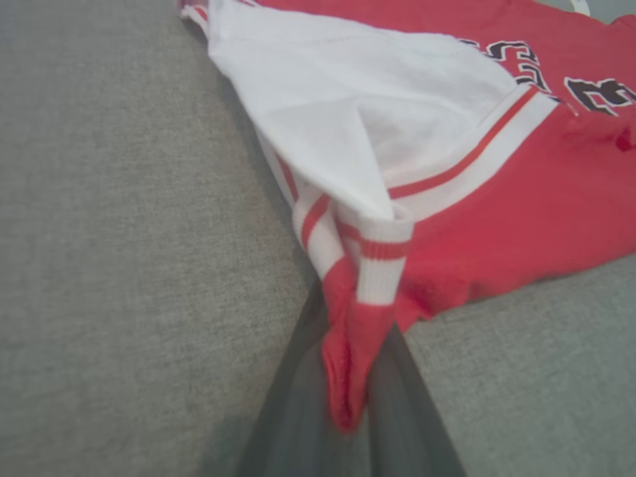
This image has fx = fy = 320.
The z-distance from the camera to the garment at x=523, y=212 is 11.8cm.
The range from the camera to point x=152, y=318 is 8.9cm.
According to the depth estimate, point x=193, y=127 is 12.2cm from the camera.
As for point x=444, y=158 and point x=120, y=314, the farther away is point x=444, y=158.
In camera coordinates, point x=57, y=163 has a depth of 10.7cm.
